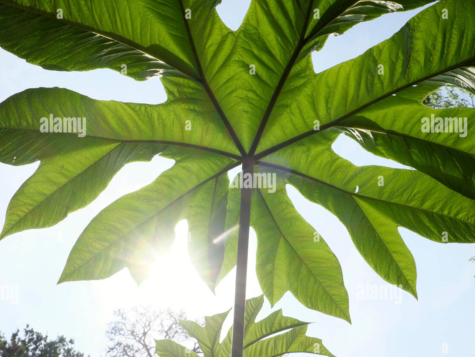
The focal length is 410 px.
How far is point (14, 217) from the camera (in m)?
0.51
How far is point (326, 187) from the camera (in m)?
0.57
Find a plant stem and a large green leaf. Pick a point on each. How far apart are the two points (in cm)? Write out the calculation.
Plant stem: at (241, 271), depth ≈ 46.3 cm
Large green leaf: at (254, 342), depth ≈ 81.4 cm
Difference in the image plane ≈ 20.0 cm
Depth difference = 81.4 - 46.3 = 35.1 cm
Straight-line distance = √(difference in the image plane² + depth difference²) = √(20.0² + 35.1²) = 40.4 cm
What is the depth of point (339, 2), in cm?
43.7
